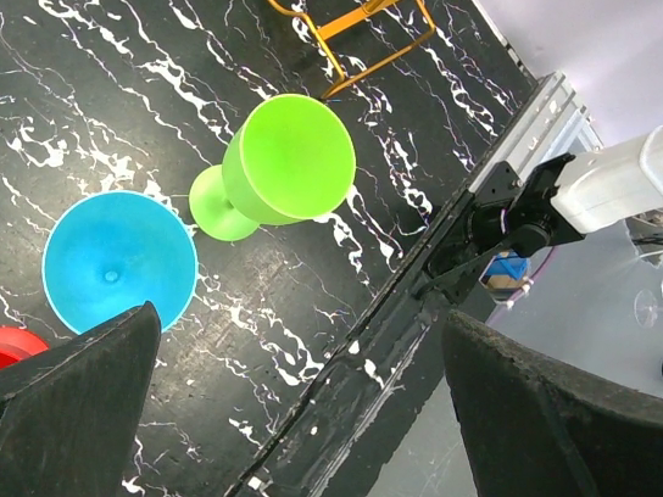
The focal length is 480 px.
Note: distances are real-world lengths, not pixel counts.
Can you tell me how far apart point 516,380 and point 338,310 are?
40.9cm

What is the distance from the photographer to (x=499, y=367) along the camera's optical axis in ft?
0.346

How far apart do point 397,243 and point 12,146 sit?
0.385 metres

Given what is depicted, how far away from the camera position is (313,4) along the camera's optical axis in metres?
0.523

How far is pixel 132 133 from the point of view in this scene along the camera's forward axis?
0.417 metres

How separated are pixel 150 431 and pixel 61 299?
0.192m

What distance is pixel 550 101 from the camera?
69.8cm

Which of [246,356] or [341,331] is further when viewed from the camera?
[341,331]

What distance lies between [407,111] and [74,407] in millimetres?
537

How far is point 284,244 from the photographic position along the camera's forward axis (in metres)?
0.480

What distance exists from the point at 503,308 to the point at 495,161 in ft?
0.626

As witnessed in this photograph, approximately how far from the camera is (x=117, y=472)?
0.374 ft

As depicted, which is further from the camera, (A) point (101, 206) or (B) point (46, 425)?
(A) point (101, 206)

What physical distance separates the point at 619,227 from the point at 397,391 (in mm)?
474

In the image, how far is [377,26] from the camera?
1.844 ft

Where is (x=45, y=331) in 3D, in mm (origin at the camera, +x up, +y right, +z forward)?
(-67, -231, 370)

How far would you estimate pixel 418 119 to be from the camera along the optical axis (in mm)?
580

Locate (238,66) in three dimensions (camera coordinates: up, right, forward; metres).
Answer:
(0.181, -0.093, 0.473)

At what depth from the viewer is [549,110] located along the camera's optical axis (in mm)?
695

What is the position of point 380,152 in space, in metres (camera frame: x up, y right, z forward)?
(0.108, 0.055, 0.548)

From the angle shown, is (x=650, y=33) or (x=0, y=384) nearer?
(x=0, y=384)

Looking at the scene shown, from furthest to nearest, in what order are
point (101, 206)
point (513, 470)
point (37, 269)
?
point (37, 269) → point (101, 206) → point (513, 470)

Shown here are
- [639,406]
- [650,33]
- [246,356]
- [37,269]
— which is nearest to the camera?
[639,406]
